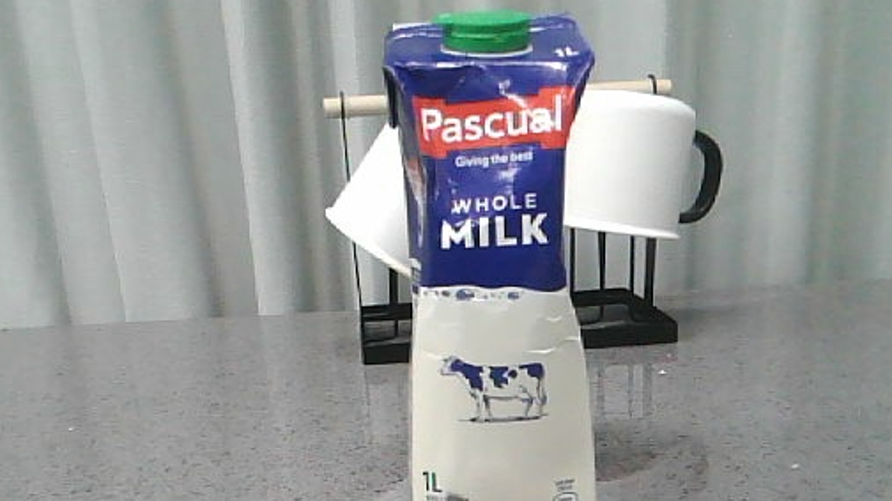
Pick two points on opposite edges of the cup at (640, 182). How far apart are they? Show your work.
Actual size: about 8.5 cm
Edge pixels: (634, 234), (652, 97)
Size in the image = sqrt((652 - 634)^2 + (234 - 97)^2) = 138 px
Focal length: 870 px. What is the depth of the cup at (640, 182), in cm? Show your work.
Distance = focal length * actual size / size in the image = 870 * 8.5 / 138 = 53.6 cm
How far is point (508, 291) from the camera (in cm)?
30.2
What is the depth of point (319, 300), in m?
0.79
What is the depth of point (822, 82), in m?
0.74
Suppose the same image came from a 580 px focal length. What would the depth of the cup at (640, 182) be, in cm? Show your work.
Distance = focal length * actual size / size in the image = 580 * 8.5 / 138 = 35.7 cm
